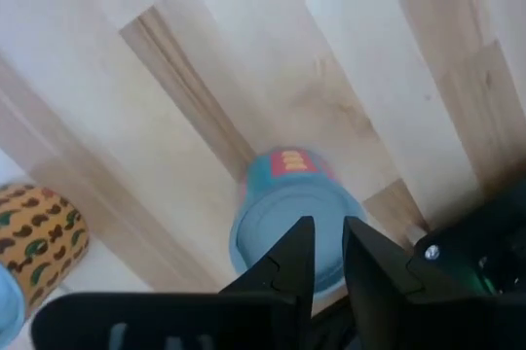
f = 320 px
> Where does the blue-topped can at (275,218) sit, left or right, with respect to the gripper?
left
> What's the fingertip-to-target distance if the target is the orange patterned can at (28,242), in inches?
about 5.6 in
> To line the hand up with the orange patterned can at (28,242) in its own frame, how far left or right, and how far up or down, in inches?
left 5.4 in, down 0.9 in
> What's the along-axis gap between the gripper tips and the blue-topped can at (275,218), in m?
about 0.033 m
